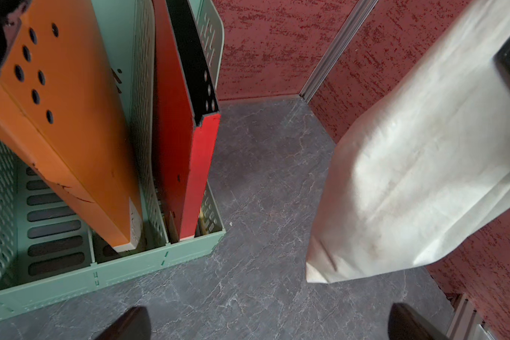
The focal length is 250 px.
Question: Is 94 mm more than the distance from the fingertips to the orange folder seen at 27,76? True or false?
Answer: False.

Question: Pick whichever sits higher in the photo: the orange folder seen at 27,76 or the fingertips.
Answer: The orange folder seen at 27,76.

